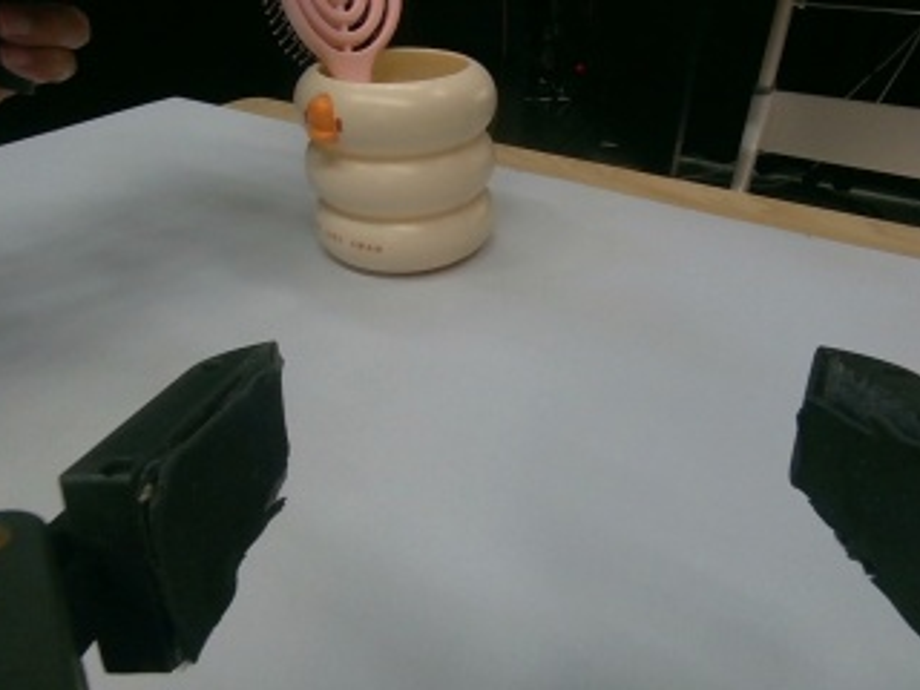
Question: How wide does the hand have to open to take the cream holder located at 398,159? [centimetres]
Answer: 9.6

